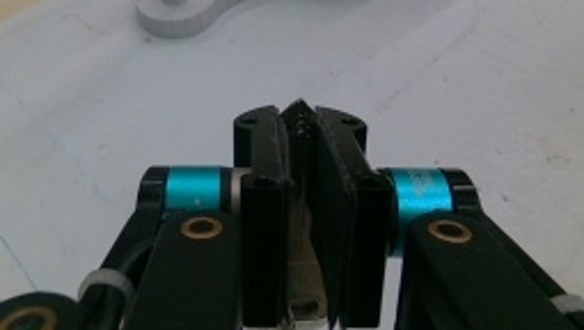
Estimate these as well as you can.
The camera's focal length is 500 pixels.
The distance between the lens and the spot at pixel <207, 273> is 63 mm.
The camera sees the spot at pixel <131, 182> at a depth of 272 mm.
The additional distance from the camera to the spot at pixel <571, 106>, beyond the spot at pixel <172, 221>, is 236 mm.
The z-distance from the camera to the spot at pixel <5, 182> is 270 mm.
